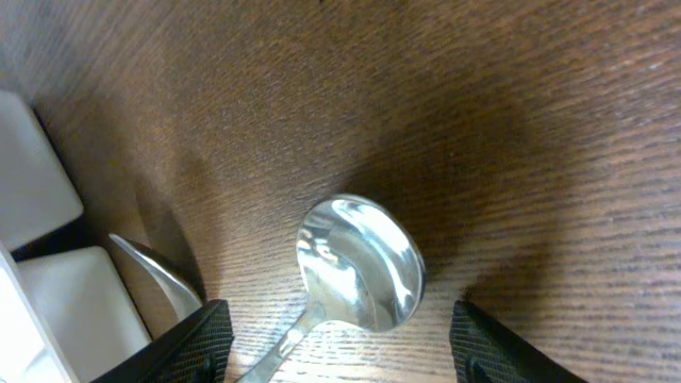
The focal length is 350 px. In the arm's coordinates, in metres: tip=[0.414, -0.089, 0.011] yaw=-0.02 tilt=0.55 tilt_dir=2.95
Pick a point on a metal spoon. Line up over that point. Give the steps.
Metal spoon: pixel (360, 261)
Where the gripper would land: (351, 301)
Offset right in the image ≈ 0.003 m
Offset up in the image ≈ 0.015 m
Image right, in the arm's axes = (cos(yaw), sin(yaw)) = (cos(-0.02), sin(-0.02)) = (1.000, -0.020)
Image up, in the arm's axes = (-sin(yaw), cos(yaw)) = (0.020, 1.000)
Move = offset right × image right + offset up × image up = 0.003 × (1.000, -0.020) + 0.015 × (0.020, 1.000) = (0.003, 0.015) m
New position = tip + move = (0.414, -0.089) + (0.003, 0.015) = (0.417, -0.074) m
Length of the move = √(0.003² + 0.015²) = 0.015 m
Lined up before the move (within 0.02 m)? 0.015 < 0.02, so yes
